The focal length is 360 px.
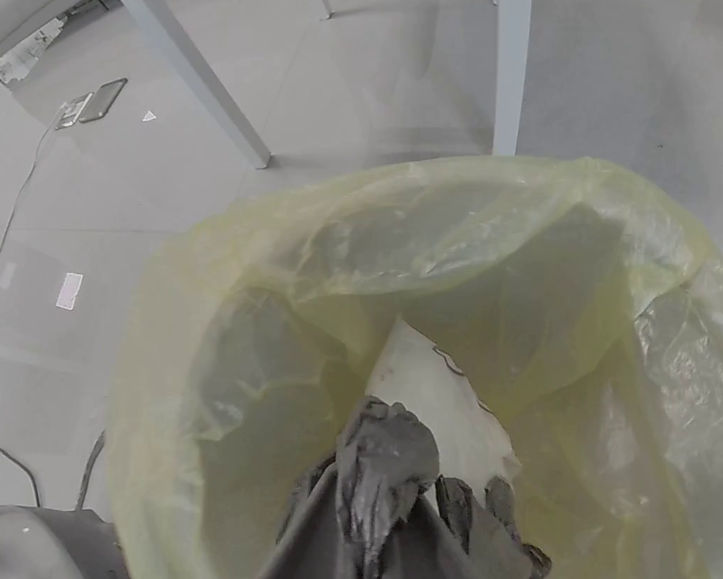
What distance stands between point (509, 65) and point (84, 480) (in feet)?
2.397

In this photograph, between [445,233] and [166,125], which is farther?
[166,125]

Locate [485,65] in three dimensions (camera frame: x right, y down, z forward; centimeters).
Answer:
(18.4, -32.9, 46.6)

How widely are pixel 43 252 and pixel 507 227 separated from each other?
889mm

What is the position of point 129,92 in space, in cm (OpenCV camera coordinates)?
(-58.5, -48.9, 74.7)

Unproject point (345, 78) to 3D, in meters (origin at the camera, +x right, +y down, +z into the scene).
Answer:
(-0.026, -0.337, 0.533)

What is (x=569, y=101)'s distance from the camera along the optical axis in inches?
16.13

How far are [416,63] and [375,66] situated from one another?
68 mm

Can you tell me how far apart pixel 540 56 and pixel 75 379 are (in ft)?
2.866

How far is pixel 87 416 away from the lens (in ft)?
1.492

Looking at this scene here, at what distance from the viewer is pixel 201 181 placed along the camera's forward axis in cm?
54.0

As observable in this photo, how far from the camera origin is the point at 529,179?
0.133 m

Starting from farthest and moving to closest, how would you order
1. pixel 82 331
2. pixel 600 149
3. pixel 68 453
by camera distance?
1. pixel 82 331
2. pixel 68 453
3. pixel 600 149

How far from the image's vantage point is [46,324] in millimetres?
549

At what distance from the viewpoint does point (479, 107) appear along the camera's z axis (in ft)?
1.454

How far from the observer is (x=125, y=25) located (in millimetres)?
974

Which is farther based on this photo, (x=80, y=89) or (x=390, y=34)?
(x=80, y=89)

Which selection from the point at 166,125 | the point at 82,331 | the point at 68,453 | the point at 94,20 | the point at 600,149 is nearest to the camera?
the point at 600,149

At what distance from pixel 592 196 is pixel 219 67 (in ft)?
2.588

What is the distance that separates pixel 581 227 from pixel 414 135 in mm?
369

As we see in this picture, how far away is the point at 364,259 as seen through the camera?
0.155 metres

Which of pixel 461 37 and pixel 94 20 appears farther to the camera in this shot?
pixel 94 20

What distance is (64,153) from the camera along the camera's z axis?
29.44 inches
